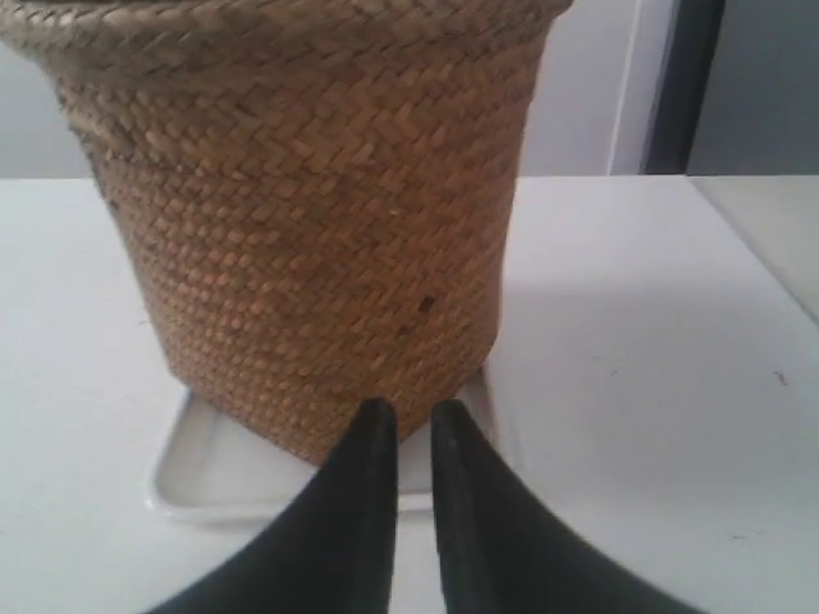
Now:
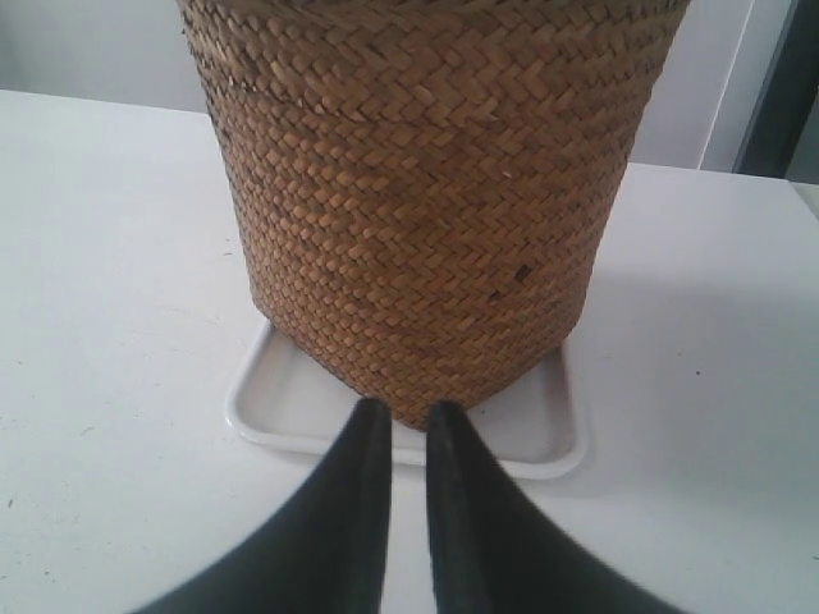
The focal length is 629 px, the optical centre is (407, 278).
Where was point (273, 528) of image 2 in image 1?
on the gripper
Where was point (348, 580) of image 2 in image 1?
on the gripper
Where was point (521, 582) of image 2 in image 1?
on the gripper
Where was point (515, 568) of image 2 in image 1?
on the gripper
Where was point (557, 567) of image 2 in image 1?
on the gripper
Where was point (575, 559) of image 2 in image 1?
on the gripper
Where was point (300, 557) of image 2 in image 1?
on the gripper
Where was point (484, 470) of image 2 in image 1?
on the gripper
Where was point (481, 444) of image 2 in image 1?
on the gripper
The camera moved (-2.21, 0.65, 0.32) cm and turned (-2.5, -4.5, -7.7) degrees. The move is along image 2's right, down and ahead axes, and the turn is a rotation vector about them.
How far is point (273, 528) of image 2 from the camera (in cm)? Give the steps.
In image 1: it moves with the camera, so can't triangulate
Depth by eye: about 7.6 cm
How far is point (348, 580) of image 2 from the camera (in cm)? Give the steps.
In image 1: it moves with the camera, so can't triangulate
Depth by eye: about 6.4 cm
